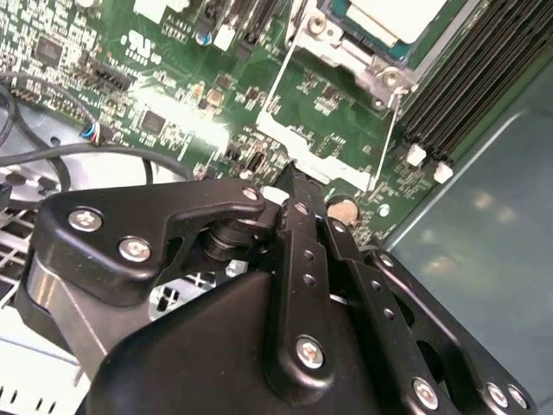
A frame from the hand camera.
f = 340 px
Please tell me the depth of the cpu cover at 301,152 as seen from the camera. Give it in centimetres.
~19.8 centimetres

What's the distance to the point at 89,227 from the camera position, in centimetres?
~6.8 centimetres

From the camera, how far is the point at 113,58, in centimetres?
~17.1 centimetres

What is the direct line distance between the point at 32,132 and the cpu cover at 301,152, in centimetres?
~14.9 centimetres

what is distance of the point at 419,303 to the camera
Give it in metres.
~0.104 metres

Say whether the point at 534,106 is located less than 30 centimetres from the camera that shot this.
Yes

